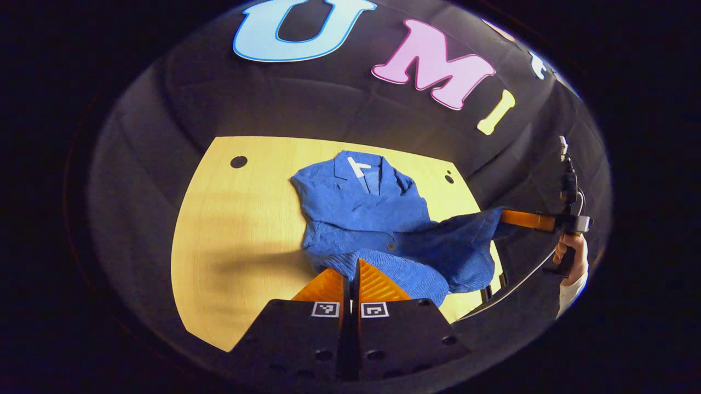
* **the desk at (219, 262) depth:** 29 centimeters
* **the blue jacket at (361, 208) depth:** 45 centimeters
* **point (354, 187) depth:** 50 centimeters
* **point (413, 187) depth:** 54 centimeters
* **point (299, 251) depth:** 37 centimeters
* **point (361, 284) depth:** 10 centimeters
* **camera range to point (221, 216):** 35 centimeters
